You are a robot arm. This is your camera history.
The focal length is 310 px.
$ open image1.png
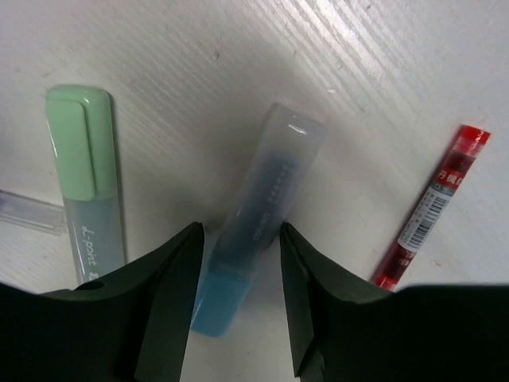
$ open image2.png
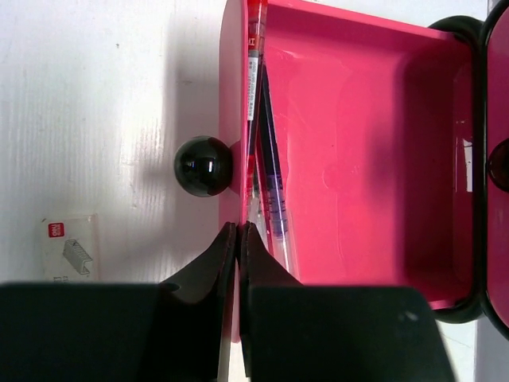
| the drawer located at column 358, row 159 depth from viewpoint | 21.1 cm |
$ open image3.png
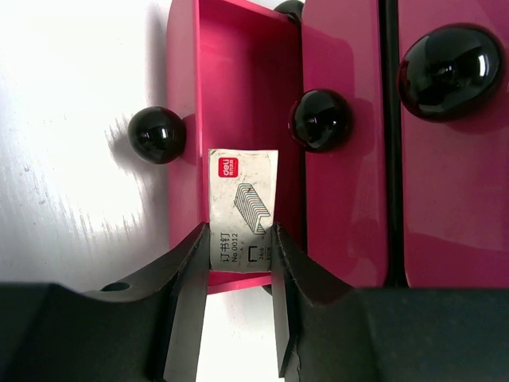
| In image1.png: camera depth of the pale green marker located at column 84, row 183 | 12.9 cm |
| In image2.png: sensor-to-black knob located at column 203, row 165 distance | 14.6 cm |
